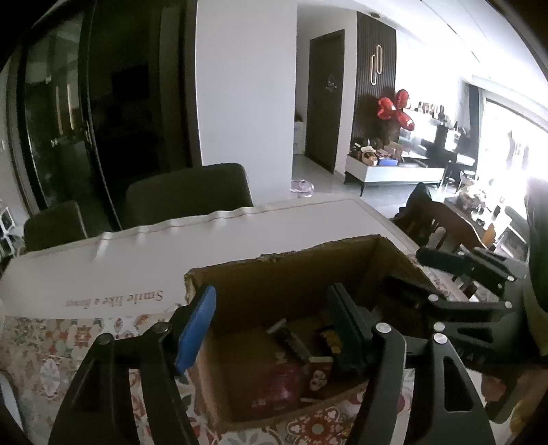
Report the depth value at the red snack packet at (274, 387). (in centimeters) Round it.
21
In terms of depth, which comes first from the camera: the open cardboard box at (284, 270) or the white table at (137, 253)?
open cardboard box
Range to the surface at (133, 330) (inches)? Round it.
11
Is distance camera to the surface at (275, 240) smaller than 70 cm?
yes
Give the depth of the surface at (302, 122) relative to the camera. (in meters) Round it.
3.11
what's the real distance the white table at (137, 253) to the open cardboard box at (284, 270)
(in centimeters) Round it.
39
